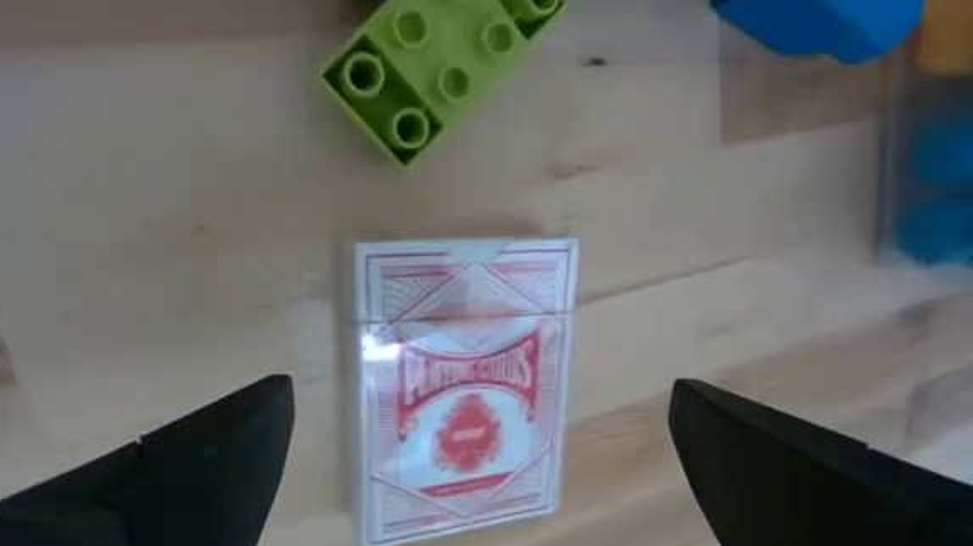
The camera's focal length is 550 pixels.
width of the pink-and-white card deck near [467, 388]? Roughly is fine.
7cm.
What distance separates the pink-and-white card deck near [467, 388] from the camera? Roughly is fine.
18cm.
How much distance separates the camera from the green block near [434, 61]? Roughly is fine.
13cm.
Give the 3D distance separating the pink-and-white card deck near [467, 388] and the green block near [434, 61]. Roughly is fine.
10cm.
